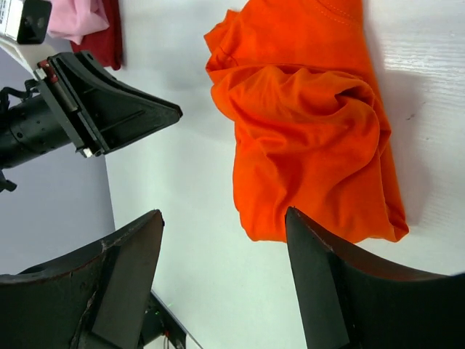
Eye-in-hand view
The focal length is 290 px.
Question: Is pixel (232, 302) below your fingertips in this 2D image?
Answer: Yes.

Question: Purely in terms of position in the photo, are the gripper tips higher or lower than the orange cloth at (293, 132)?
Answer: The gripper tips are lower in the photo.

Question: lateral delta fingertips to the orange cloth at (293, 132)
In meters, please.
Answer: For the orange cloth: 0.049 m to the right.

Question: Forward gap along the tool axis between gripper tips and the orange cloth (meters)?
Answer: 0.078 m or so.

